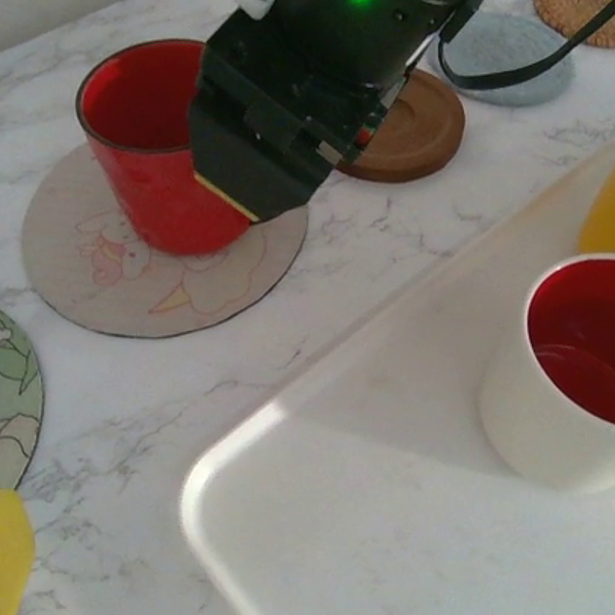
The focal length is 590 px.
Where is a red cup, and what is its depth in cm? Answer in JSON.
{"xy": [133, 100], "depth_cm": 33.0}
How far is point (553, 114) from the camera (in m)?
0.42
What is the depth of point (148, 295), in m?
0.34
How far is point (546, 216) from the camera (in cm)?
36.6
